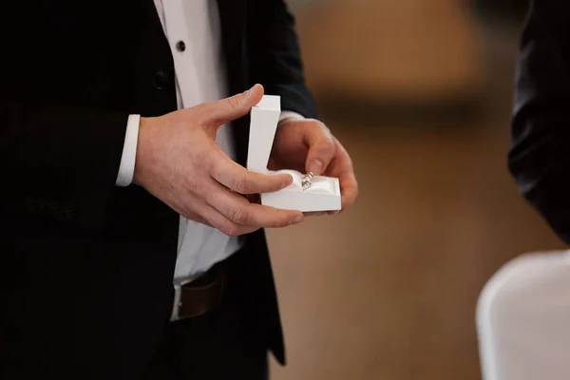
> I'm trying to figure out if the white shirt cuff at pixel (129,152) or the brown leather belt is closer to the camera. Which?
The white shirt cuff is in front.
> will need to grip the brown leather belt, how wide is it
Probably around 38mm.
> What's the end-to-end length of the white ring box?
106mm, roughly.
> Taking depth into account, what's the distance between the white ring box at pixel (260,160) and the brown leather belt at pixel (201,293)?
That's roughly 253mm.
